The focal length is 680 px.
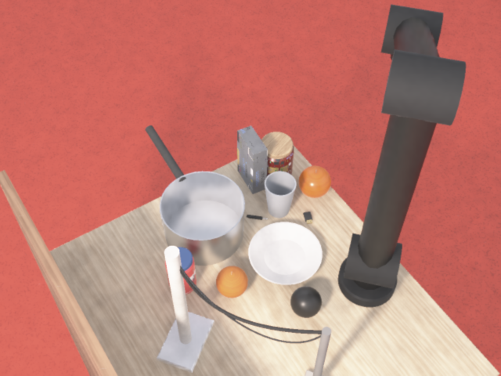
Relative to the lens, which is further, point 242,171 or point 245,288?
point 242,171

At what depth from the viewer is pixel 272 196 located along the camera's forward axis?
1.63 m

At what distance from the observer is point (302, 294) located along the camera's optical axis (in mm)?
1496

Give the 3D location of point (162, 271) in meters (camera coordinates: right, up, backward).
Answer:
(-0.209, -0.198, -1.610)

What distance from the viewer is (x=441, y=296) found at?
8.463 feet

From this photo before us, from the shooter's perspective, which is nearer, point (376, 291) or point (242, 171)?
point (376, 291)

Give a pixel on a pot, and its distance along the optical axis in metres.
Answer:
(200, 211), 1.713 metres

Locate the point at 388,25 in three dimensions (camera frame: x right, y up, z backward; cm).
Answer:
(28.8, 33.8, -141.0)

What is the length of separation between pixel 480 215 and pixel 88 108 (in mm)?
1816

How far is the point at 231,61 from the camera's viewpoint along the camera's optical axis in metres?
3.37

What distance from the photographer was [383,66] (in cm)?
335.7

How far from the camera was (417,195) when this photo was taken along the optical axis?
2.87 metres

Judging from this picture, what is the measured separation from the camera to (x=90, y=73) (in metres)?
3.31

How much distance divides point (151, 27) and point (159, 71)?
1.106 feet

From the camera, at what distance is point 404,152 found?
45.50 inches

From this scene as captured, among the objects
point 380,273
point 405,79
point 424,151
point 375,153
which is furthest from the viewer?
point 375,153

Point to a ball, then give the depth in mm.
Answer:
[305,301], 1488 mm

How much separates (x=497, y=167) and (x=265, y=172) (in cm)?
164.0

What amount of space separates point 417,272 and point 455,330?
1.14 metres
